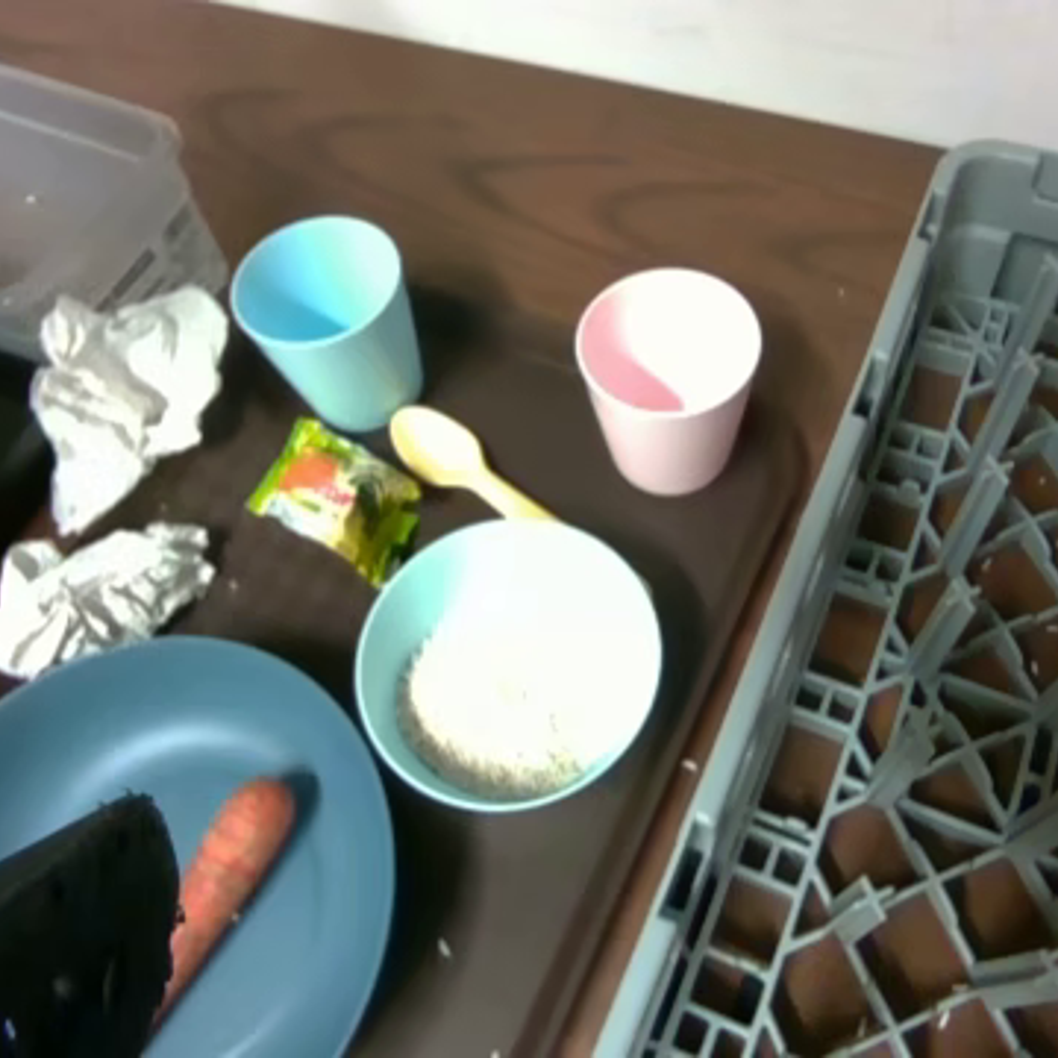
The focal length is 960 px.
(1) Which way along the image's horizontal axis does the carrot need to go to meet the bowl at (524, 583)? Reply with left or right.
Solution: right
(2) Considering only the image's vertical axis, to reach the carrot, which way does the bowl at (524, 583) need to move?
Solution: down
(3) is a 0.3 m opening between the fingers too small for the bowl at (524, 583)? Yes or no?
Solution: no
